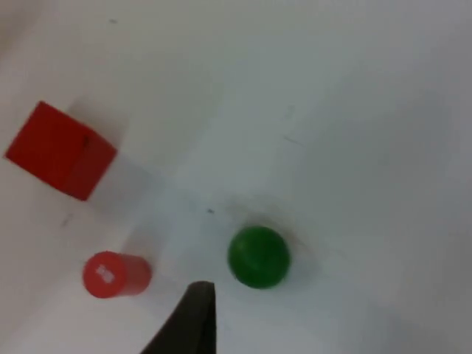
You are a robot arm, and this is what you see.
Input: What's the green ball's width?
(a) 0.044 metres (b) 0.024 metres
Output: a
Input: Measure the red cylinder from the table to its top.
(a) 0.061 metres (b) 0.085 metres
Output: a
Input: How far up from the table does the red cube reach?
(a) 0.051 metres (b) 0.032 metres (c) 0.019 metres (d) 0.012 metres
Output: a
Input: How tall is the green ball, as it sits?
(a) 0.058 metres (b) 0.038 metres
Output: b
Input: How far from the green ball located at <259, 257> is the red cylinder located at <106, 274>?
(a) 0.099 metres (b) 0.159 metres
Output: a
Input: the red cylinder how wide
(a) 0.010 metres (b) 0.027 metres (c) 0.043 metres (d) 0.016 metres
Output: b
